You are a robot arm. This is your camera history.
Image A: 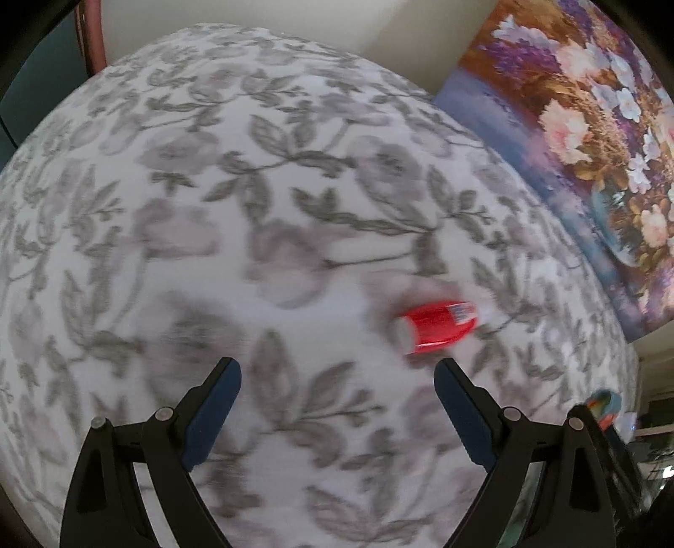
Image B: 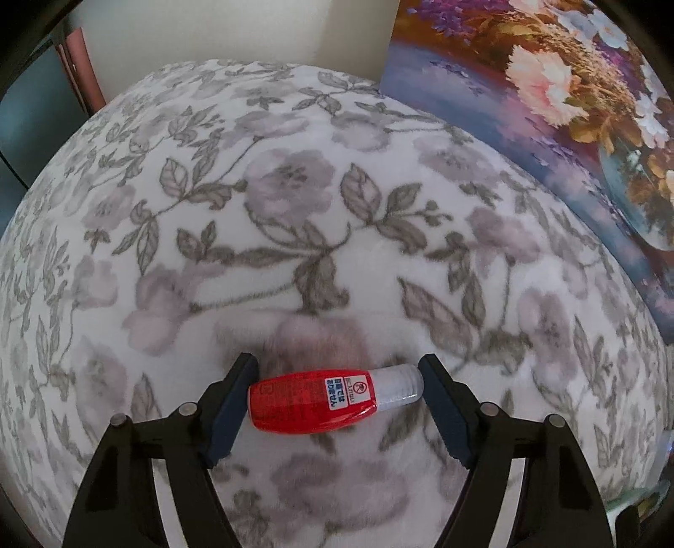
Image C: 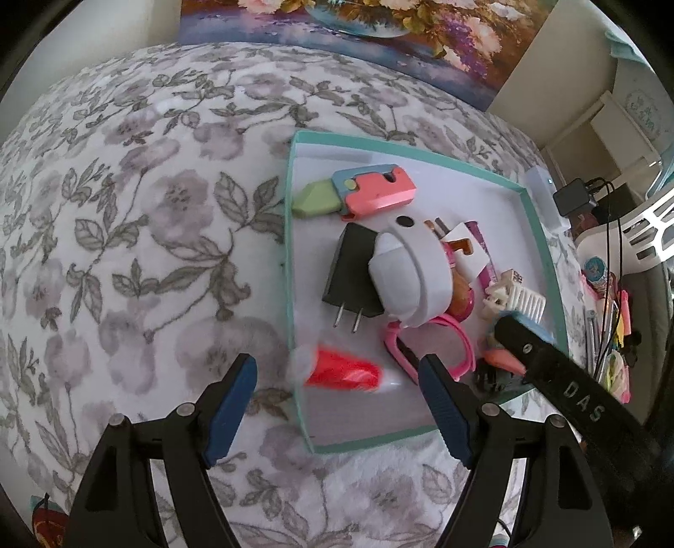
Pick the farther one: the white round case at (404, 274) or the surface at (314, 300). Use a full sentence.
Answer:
Between the white round case at (404, 274) and the surface at (314, 300), the greater distance from the camera belongs to the surface at (314, 300).
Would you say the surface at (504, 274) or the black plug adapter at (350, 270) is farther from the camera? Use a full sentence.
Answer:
As for the surface at (504, 274) and the black plug adapter at (350, 270), the farther away is the surface at (504, 274).
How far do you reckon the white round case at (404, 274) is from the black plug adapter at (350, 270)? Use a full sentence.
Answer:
The direct distance between the white round case at (404, 274) and the black plug adapter at (350, 270) works out to 4.0 centimetres.
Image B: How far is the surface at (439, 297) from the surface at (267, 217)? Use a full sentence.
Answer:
In the real scene, the surface at (439, 297) and the surface at (267, 217) are separated by 9.6 centimetres, point to point.
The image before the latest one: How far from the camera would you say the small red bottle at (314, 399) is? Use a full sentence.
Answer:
The small red bottle at (314, 399) has a depth from the camera of 8.5 centimetres.
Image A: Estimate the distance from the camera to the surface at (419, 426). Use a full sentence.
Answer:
The camera is separated from the surface at (419, 426) by 13.5 centimetres.
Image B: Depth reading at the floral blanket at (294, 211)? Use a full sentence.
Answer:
The camera's distance to the floral blanket at (294, 211) comes out to 13.0 centimetres.
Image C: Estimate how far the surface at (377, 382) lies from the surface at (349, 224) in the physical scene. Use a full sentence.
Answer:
The surface at (349, 224) and the surface at (377, 382) sit about 10.0 centimetres from each other.
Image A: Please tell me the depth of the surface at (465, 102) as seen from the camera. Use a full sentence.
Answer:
In camera coordinates, the surface at (465, 102) has a depth of 21.9 centimetres.
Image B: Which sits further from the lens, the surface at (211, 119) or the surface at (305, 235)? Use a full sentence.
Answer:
When the surface at (305, 235) and the surface at (211, 119) are compared by camera distance, the farther is the surface at (211, 119).
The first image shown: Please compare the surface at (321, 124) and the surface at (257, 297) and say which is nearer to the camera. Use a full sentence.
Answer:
In the comparison between the surface at (321, 124) and the surface at (257, 297), the closer to the camera is the surface at (257, 297).
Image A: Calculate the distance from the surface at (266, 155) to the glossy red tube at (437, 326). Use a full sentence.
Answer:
The real-world distance between the surface at (266, 155) and the glossy red tube at (437, 326) is approximately 16.0 centimetres.
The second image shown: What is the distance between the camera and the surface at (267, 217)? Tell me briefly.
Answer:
The surface at (267, 217) is at a depth of 12.8 centimetres.
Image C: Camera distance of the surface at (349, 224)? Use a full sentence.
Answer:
The camera sees the surface at (349, 224) at a depth of 16.3 centimetres.
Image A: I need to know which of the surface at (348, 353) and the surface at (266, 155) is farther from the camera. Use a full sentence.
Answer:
Of the surface at (348, 353) and the surface at (266, 155), the one farther from the camera is the surface at (266, 155).
